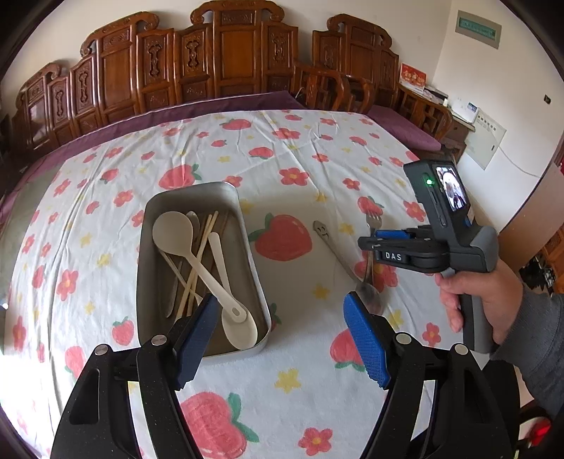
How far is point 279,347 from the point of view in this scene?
0.677ft

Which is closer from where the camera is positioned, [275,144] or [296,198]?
[296,198]

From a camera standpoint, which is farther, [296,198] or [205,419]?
[296,198]

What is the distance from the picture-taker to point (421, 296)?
0.836ft

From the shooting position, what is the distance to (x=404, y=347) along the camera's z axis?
0.222ft

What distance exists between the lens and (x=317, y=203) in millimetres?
341

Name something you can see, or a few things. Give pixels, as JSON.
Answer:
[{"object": "grey metal tray", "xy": [247, 255]}]

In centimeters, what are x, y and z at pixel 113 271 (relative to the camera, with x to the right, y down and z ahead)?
(-23.2, 4.3, 23.1)

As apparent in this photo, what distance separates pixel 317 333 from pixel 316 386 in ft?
0.20

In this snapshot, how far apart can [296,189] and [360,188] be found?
12.7cm

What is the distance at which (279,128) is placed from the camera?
50.3 cm

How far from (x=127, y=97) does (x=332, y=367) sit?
4.690 ft

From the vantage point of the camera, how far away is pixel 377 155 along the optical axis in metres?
0.48

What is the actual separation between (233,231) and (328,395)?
0.23 meters

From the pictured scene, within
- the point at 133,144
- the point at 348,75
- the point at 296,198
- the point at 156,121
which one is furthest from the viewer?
the point at 156,121

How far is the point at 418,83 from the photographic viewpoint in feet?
3.69

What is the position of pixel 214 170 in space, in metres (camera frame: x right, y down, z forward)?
(-0.125, -0.130, 0.373)

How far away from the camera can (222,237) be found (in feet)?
0.93
